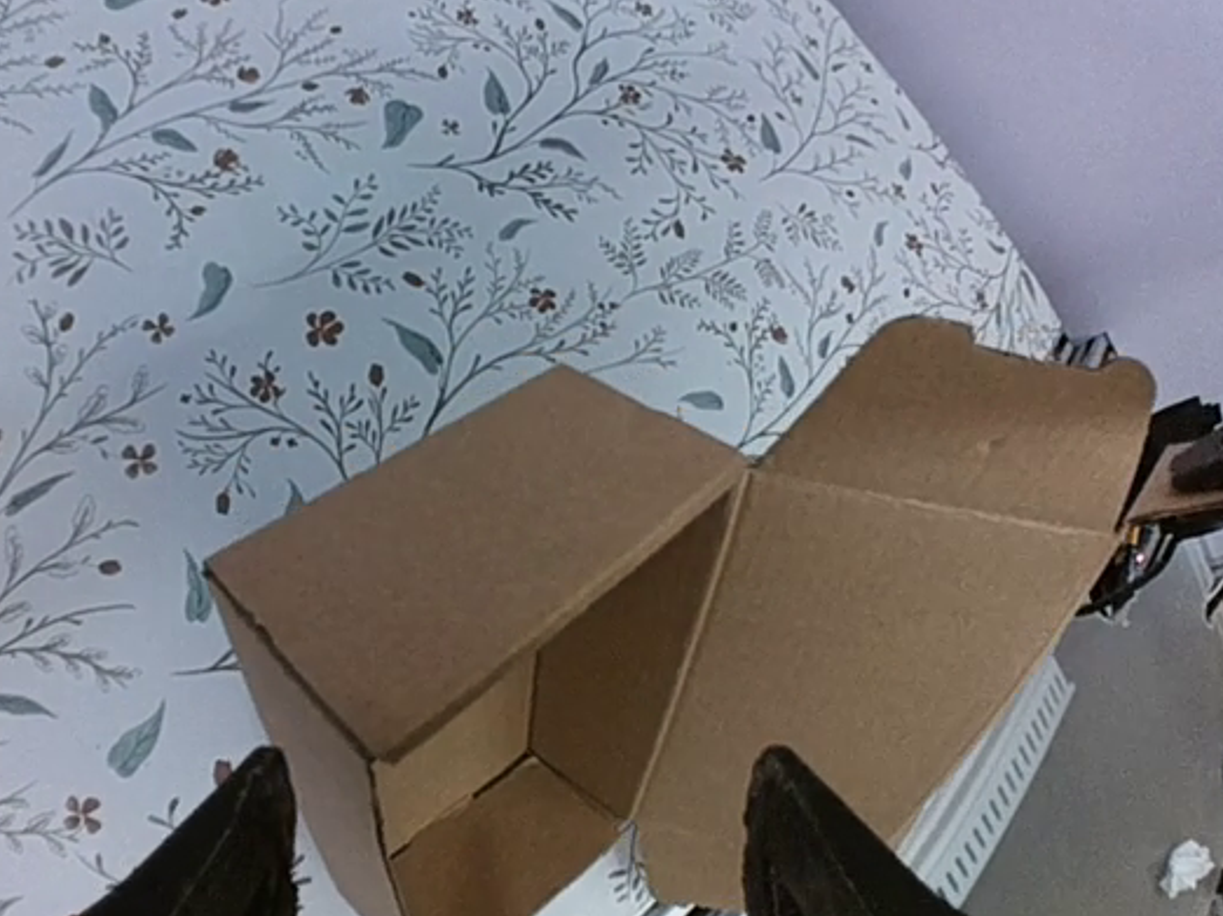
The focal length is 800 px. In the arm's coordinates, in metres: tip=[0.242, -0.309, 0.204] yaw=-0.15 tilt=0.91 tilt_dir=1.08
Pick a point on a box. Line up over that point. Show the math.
Box: at (535, 638)
Where the gripper would land: (300, 730)
Gap right in the picture: about 0.011 m
Gap up in the picture: about 0.023 m
Picture right, in the arm's axes = (cos(yaw), sin(yaw)) = (cos(-0.15), sin(-0.15)) = (0.989, -0.149)
Picture up, in the arm's axes = (-sin(yaw), cos(yaw)) = (0.149, 0.989)
Move = gap right * picture right + gap up * picture up = 0.011 * (0.989, -0.149) + 0.023 * (0.149, 0.989) = (0.014, 0.021) m
Goal = tip + move = (0.242, -0.309) + (0.014, 0.021) = (0.256, -0.288) m
Distance to move = sqrt(0.014^2 + 0.021^2) = 0.025 m
Lined up to begin with (within 0.02 m)? 0.025 >= 0.02, so no
